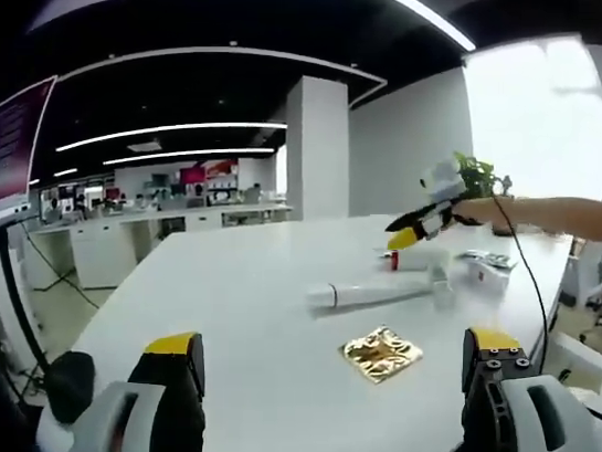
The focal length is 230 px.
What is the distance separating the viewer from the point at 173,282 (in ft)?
1.375

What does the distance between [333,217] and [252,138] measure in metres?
3.406

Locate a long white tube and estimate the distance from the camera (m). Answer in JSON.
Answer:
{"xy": [370, 292], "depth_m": 0.311}

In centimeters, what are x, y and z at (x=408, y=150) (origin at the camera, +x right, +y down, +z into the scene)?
(149.0, -107.4, 293.3)

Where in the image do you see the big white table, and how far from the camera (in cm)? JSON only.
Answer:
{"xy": [240, 314], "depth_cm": 30.4}

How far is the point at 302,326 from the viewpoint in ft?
0.888

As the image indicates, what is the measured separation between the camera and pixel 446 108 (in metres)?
2.180

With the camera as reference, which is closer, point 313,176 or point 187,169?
point 313,176

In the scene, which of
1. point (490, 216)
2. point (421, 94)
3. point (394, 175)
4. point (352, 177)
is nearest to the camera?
point (490, 216)

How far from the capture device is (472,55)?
1602 millimetres

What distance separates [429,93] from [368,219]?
7.830 ft

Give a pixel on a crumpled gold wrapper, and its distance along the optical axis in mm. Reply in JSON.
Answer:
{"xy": [381, 354], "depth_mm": 199}

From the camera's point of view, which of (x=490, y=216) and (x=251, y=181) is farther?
(x=251, y=181)

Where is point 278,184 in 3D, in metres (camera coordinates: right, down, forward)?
(-0.511, -0.950, 5.256)

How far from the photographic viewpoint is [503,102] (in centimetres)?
146.5

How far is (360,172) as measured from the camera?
13.434 ft

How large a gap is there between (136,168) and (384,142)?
5870 millimetres

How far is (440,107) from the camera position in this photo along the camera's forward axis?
2266 millimetres

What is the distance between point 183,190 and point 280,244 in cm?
468.2

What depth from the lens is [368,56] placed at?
2397 mm
